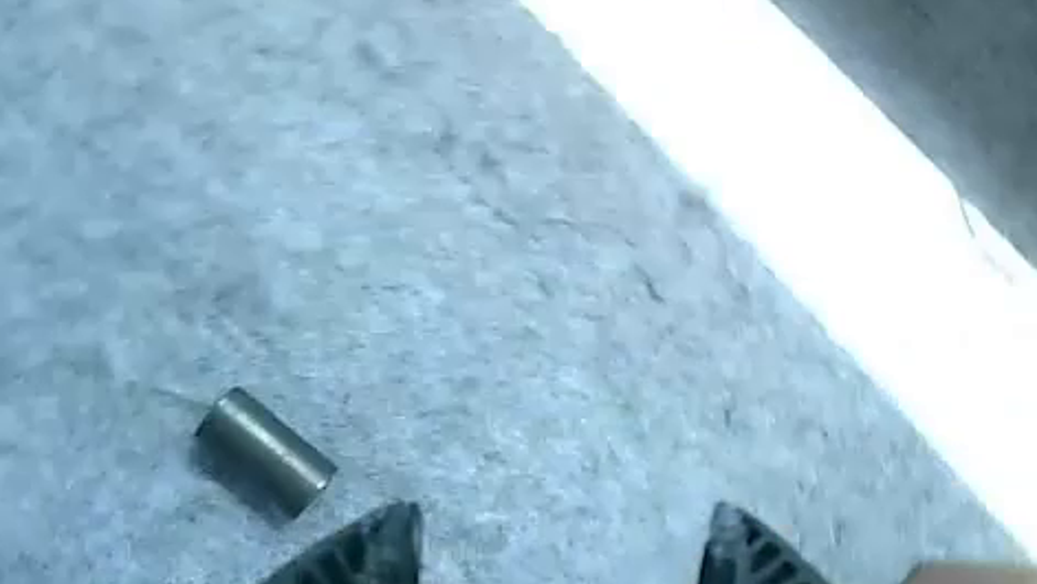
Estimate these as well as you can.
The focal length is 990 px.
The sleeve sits 25cm from the camera.
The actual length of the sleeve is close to 3cm.
